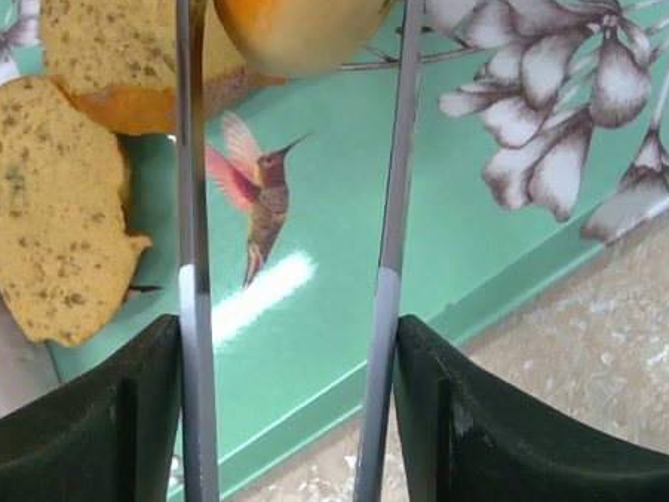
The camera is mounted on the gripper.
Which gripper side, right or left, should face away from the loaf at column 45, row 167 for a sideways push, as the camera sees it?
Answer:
Right
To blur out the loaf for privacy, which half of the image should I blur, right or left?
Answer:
Left
